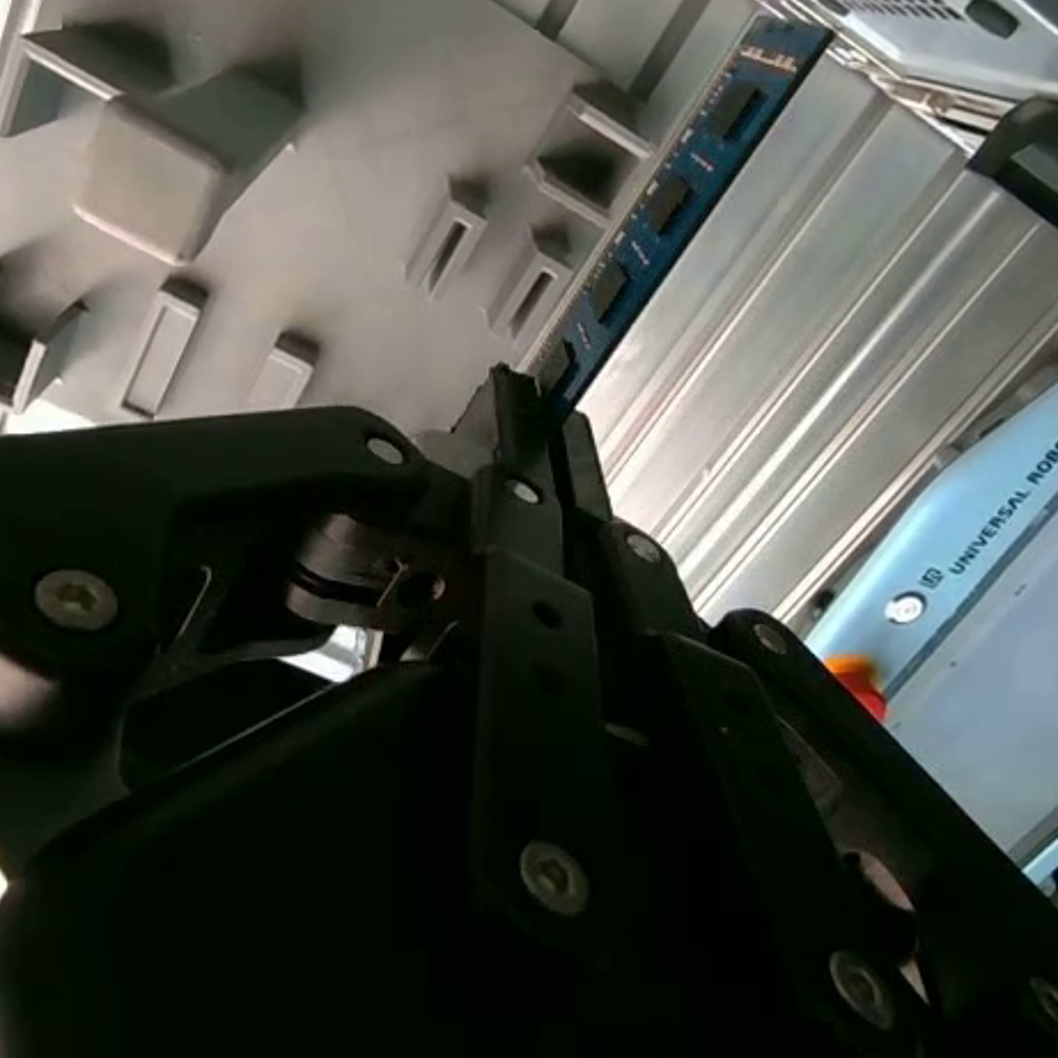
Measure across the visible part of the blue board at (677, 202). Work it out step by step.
True span ≈ 7.0 cm
Edges: (549, 396), (797, 23)
Span in the image = √((797 − 549)² + (396 − 23)²) = 448 px
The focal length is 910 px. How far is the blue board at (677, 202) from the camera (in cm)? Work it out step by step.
Depth = focal length × true span ÷ span in the image = 910 × 7.0 ÷ 448 = 14.2 cm
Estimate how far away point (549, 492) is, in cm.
13.0
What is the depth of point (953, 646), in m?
0.42
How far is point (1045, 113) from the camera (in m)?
0.20
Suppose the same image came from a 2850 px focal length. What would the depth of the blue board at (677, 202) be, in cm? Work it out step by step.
Depth = focal length × true span ÷ span in the image = 2850 × 7.0 ÷ 448 = 44.5 cm
